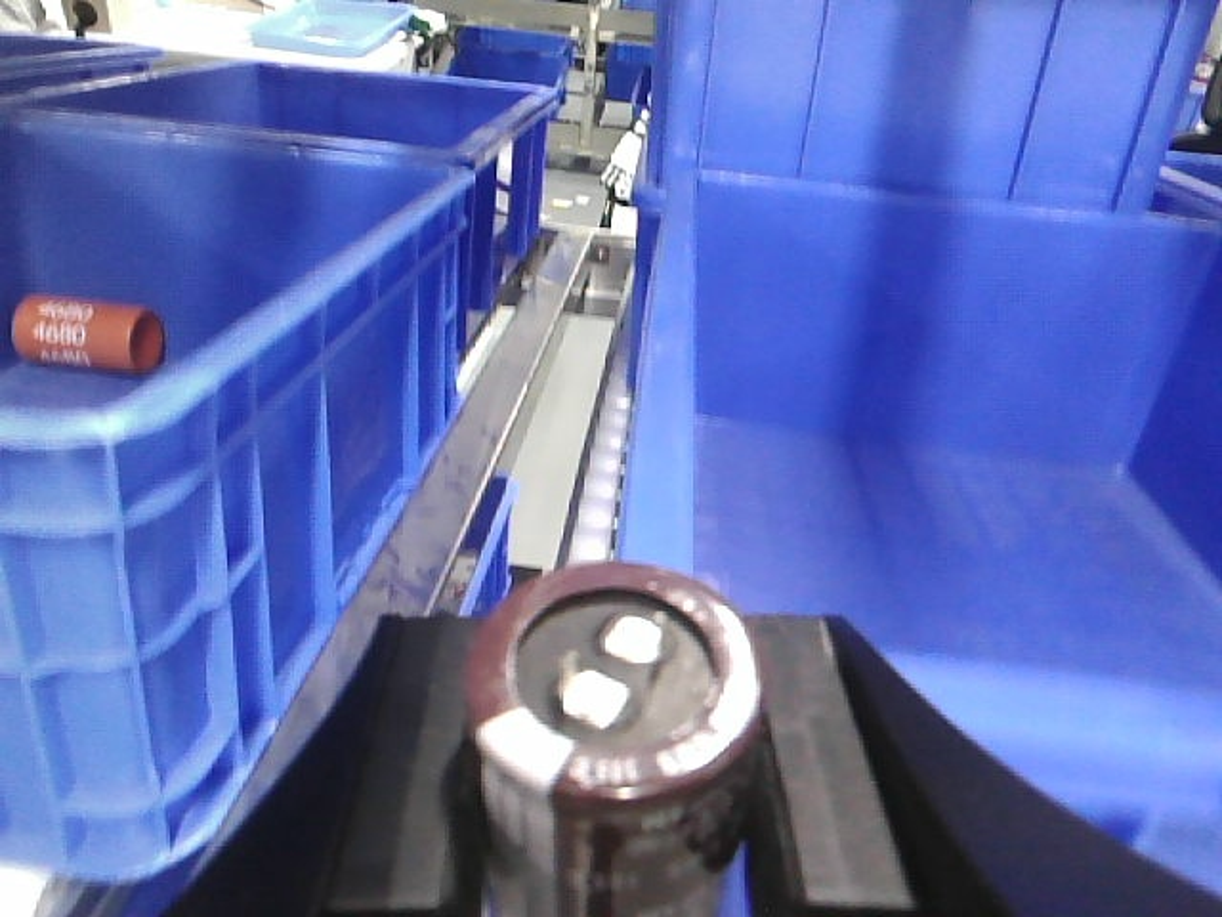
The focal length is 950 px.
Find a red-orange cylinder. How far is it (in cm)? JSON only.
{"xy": [86, 335], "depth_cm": 60.9}
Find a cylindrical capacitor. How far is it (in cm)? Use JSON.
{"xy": [615, 734], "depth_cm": 8.3}
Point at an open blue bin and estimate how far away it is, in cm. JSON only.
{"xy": [917, 325], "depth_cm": 59.5}
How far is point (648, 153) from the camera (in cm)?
64.6
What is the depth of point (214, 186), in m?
0.613
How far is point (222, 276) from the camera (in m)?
0.640
